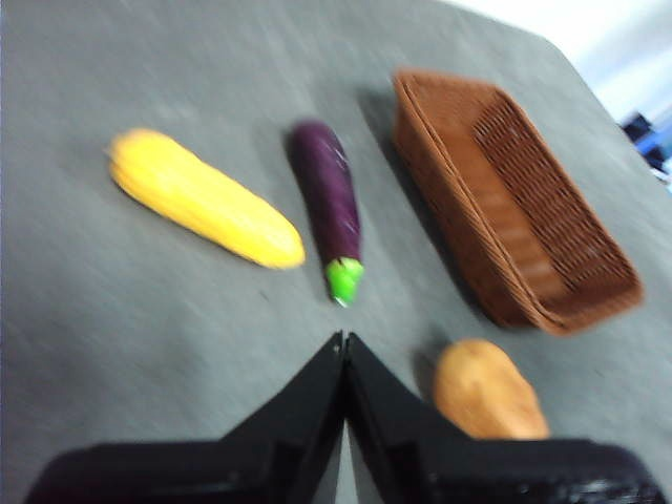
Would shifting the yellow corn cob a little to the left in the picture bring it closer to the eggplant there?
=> No
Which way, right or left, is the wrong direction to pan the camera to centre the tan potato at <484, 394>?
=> Left
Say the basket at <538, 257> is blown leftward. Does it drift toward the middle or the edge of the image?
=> The middle
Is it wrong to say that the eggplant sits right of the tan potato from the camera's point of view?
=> Yes
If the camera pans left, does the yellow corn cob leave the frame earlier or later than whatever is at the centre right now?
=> Later
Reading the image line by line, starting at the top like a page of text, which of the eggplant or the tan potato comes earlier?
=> The eggplant
